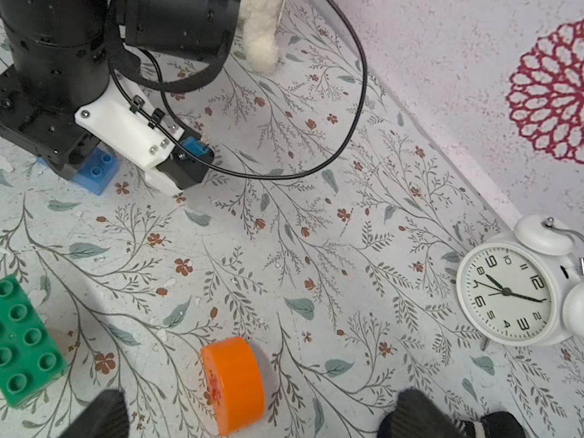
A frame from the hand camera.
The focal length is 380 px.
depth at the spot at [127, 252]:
33.0 cm
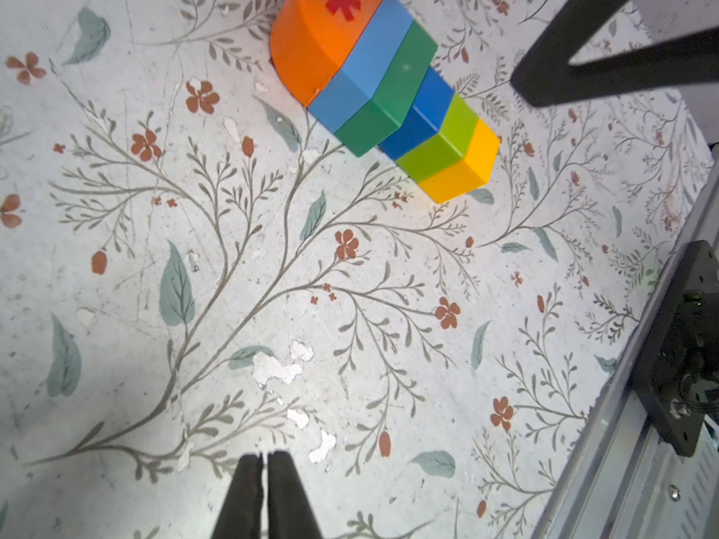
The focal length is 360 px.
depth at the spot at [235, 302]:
14.3 cm
